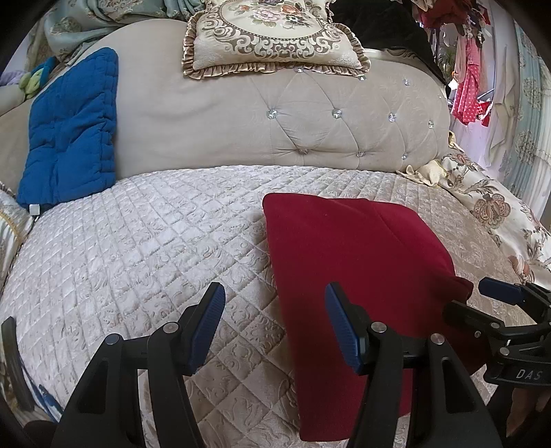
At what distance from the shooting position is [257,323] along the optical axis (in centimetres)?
19.4

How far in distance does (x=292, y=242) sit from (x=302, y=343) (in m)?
0.098

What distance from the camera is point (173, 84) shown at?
39.8cm

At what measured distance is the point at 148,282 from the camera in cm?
22.2

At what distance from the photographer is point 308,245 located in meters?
0.199

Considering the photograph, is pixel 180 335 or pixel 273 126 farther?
pixel 273 126

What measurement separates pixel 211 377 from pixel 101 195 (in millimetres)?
501

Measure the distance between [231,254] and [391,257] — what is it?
189 millimetres

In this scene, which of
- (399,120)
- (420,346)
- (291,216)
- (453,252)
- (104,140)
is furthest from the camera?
(399,120)

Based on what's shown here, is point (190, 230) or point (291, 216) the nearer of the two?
point (291, 216)

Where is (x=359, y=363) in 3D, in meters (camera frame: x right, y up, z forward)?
(0.030, -0.048, 0.061)

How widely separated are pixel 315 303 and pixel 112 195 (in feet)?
1.640

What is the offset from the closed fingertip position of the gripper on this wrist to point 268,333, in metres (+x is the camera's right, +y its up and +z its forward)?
(-0.006, -0.063, 0.055)

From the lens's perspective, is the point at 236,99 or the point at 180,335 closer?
the point at 180,335

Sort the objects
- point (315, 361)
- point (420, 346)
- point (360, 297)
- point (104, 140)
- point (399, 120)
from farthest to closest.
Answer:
point (399, 120) → point (104, 140) → point (360, 297) → point (315, 361) → point (420, 346)

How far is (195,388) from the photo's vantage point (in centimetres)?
13.3

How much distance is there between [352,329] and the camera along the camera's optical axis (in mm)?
74

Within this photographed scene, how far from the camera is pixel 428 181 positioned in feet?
1.650

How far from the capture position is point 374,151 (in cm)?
50.5

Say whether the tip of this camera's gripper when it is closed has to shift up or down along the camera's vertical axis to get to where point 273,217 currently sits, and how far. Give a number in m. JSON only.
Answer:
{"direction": "up", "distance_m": 0.050}

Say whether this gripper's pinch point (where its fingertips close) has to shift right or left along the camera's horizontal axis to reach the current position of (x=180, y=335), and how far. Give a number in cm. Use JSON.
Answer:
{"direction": "left", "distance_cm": 3.7}

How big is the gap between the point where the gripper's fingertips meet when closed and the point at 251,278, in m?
0.113

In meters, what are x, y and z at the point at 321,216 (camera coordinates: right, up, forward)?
(0.049, 0.016, 0.223)

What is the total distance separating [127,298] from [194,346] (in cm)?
20.1

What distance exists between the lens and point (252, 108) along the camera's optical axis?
44.3 centimetres

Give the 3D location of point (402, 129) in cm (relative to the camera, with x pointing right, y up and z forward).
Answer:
(35.1, 28.4, 46.3)

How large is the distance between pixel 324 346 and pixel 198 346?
0.311ft
